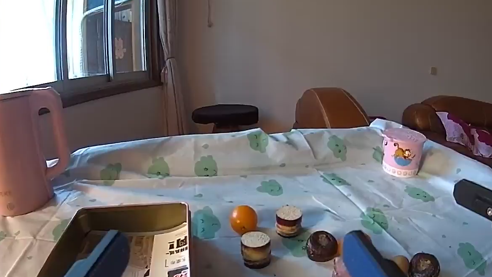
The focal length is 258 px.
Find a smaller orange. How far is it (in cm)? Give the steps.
Pixel: (243, 219)
Endpoints: (230, 224), (257, 214)
Apparent span = √((257 − 230)² + (224 − 214)²) = 29 px
Actual span ≈ 3.6 cm
Distance = focal length × actual span ÷ apparent span = 258 × 3.6 ÷ 29 = 32.0 cm
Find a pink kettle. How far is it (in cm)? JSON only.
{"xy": [21, 149], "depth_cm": 33.3}
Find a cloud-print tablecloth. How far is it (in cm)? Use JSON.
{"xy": [284, 174], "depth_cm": 49.0}
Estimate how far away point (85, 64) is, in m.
1.478
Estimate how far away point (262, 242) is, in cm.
26.1
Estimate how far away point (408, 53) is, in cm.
210.9
